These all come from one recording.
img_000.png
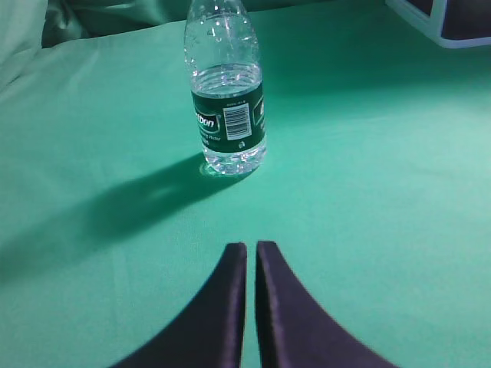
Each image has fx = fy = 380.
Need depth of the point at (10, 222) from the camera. 339 millimetres.
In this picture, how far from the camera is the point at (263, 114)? 330 millimetres.
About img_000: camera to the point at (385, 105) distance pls 420 millimetres.
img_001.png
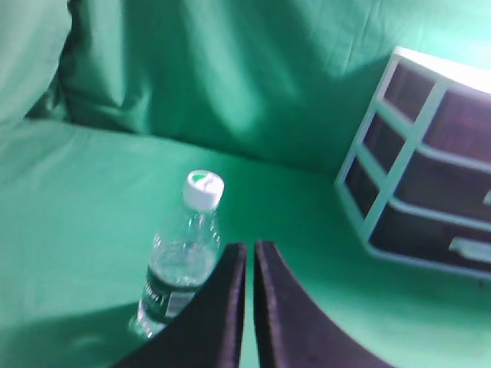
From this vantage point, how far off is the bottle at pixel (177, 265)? 332 millimetres.
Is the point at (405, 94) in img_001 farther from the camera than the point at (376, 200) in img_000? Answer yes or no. Yes.
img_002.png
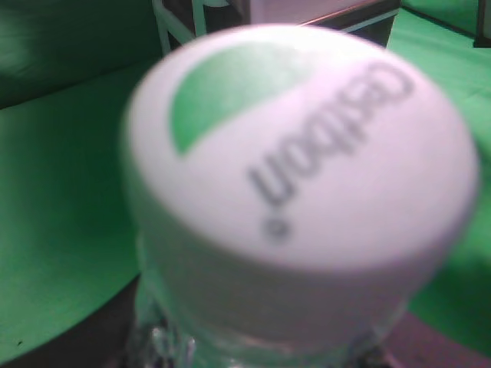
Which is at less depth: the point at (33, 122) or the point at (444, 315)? The point at (444, 315).
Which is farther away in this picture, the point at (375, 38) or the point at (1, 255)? The point at (375, 38).
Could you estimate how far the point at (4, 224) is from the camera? 473 millimetres.
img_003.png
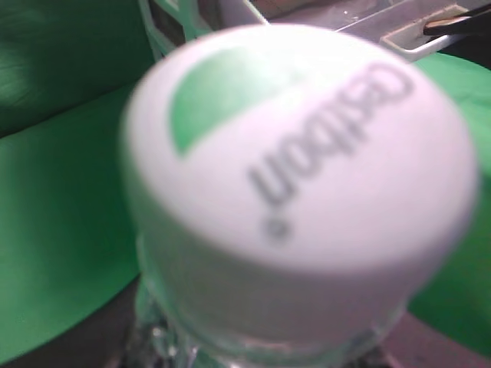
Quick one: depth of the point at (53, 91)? 628 millimetres.
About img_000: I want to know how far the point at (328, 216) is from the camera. 302 millimetres.
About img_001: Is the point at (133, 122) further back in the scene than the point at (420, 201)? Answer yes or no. Yes.
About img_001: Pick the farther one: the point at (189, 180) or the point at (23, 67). The point at (23, 67).
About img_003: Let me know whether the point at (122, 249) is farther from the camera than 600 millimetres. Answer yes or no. No.
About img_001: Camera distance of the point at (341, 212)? 705 millimetres.
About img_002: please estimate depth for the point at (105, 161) 542 millimetres.
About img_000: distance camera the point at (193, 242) 298 millimetres.
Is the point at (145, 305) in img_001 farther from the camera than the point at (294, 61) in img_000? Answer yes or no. No.
